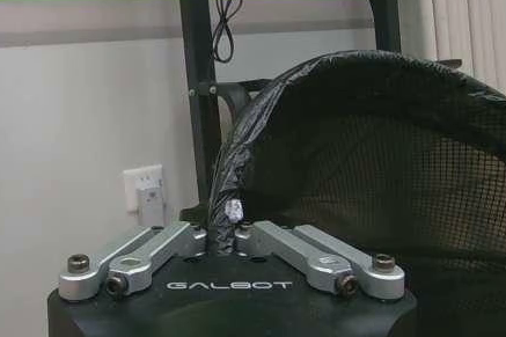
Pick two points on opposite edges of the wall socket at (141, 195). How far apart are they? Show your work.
Real size ≈ 7.7 cm
Edges: (126, 197), (164, 194)
Size in the image = √((164 − 126)² + (197 − 194)²) = 38 px
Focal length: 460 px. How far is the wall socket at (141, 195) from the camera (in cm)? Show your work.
Depth = focal length × real size / size in the image = 460 × 7.7 / 38 = 93.2 cm
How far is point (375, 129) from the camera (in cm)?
28.0
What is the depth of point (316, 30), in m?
1.12
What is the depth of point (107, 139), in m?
0.89
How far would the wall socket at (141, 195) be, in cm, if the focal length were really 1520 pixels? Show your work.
Depth = focal length × real size / size in the image = 1520 × 7.7 / 38 = 308.0 cm
